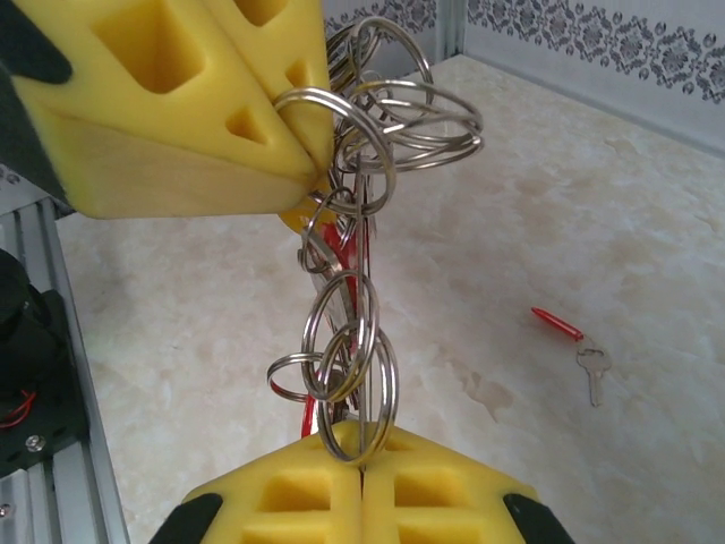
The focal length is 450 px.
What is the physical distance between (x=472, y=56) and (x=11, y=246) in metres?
0.787

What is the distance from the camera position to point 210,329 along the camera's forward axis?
1.418 ft

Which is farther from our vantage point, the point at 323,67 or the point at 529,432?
the point at 529,432

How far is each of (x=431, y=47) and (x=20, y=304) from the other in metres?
0.780

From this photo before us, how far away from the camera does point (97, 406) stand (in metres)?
0.389

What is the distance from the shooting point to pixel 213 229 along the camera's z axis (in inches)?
21.17

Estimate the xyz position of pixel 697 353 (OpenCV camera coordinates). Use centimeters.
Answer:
(27.2, 6.2, 35.8)

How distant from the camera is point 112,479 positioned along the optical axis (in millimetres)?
343

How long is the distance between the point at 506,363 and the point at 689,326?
16.0 centimetres

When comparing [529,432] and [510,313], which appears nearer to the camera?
[529,432]

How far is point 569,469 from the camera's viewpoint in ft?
1.018

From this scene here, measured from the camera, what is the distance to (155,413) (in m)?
0.377

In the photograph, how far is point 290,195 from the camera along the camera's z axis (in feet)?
0.242

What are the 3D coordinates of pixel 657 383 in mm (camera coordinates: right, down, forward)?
(230, 84, 345)

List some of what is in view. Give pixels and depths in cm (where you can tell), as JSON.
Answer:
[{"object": "keyring", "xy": [357, 170]}, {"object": "loose red-tagged key", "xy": [557, 323], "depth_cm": 38.4}]

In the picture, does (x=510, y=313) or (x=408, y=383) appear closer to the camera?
(x=408, y=383)

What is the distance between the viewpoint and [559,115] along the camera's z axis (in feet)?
2.047

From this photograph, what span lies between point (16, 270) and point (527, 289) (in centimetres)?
43.9
